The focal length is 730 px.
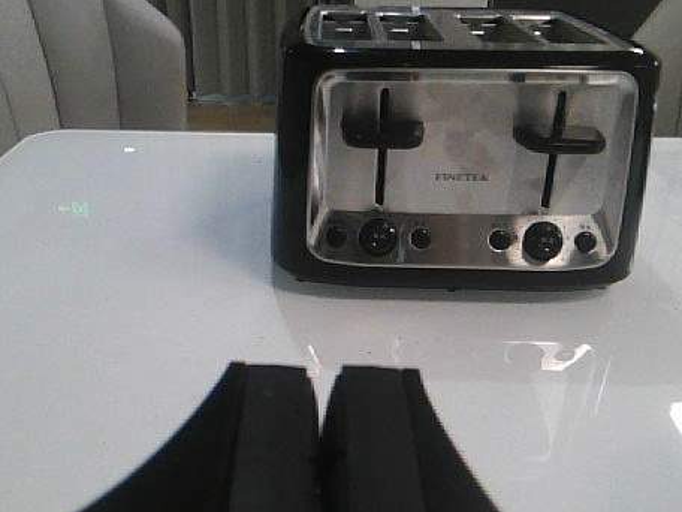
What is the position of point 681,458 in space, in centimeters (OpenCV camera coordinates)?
(17.3, 10.3, 38.2)

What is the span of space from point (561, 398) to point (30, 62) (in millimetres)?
1337

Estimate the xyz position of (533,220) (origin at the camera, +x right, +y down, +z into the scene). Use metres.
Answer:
(0.133, -0.024, 0.511)

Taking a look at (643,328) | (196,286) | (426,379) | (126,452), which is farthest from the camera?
(196,286)

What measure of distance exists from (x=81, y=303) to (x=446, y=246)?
0.257m

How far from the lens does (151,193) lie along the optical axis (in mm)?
704

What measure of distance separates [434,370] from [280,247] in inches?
5.83

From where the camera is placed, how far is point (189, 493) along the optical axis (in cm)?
8.2

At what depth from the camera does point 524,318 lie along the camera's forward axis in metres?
0.508

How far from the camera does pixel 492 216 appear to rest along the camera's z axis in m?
0.510

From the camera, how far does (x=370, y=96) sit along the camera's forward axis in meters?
0.475

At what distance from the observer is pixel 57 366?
1.435ft

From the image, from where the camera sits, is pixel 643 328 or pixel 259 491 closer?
pixel 259 491

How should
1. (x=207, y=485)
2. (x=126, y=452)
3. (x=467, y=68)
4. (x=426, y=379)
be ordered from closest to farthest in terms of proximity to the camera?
(x=207, y=485) < (x=126, y=452) < (x=426, y=379) < (x=467, y=68)

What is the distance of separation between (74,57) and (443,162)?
1241 millimetres

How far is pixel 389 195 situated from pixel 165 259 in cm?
19.0

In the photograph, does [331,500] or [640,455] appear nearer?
[331,500]

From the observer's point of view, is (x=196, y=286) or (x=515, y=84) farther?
(x=196, y=286)

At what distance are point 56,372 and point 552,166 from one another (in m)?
0.341

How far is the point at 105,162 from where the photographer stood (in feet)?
2.565

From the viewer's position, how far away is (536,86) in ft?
1.548

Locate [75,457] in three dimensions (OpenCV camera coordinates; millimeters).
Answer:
(-133, 101, 367)

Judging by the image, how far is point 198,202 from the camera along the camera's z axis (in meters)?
0.687
